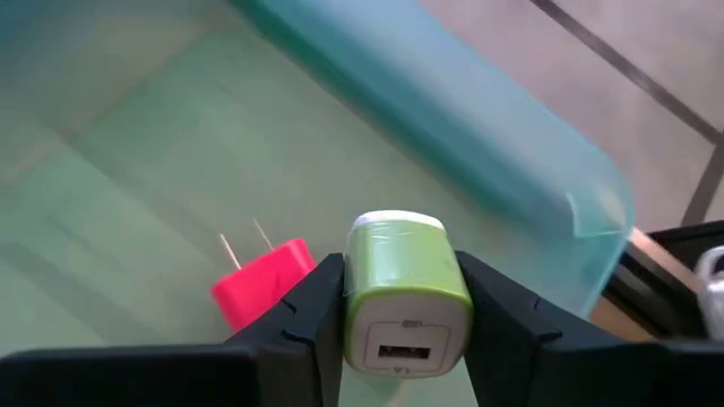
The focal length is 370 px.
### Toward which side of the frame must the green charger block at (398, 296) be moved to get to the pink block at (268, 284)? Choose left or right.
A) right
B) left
B) left

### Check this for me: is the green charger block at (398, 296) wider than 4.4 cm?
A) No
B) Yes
A) No

